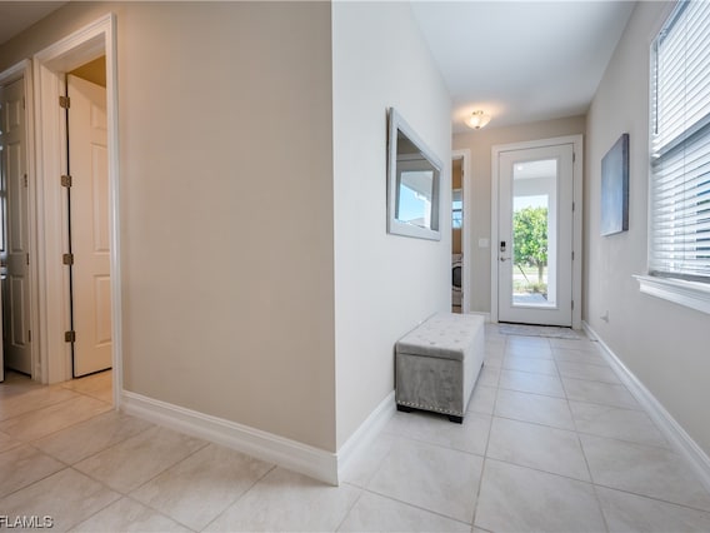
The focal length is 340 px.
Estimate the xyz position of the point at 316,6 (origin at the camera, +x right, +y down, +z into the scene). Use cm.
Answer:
(-15, -106, 139)

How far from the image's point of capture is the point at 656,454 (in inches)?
59.8

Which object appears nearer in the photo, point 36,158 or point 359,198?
point 359,198

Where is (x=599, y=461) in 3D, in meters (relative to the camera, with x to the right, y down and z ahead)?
(1.12, 0.89, 1.49)

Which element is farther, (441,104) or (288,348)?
(441,104)

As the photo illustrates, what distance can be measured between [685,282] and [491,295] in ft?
9.95

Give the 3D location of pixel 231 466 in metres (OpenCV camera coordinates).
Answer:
(-0.55, 0.90, 1.55)

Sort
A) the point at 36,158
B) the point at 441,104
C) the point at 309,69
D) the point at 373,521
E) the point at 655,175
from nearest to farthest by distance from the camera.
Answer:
the point at 373,521 < the point at 309,69 < the point at 655,175 < the point at 36,158 < the point at 441,104

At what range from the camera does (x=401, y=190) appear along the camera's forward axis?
7.00ft

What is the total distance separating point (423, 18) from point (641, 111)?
166 cm

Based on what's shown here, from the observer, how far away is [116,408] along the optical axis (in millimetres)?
2132

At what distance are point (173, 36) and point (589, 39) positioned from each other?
306 centimetres

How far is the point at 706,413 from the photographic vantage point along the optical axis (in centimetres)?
136

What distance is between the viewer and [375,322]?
1800 mm

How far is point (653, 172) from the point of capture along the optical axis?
6.61ft

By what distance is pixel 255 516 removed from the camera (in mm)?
1247

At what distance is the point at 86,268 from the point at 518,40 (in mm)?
3908

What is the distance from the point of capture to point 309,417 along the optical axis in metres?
1.48

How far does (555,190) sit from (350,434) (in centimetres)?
409

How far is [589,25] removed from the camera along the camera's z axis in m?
2.49

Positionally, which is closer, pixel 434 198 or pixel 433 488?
pixel 433 488

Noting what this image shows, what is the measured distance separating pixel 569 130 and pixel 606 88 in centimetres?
110

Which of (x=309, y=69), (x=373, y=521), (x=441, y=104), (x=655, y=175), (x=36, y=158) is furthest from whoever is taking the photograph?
(x=441, y=104)
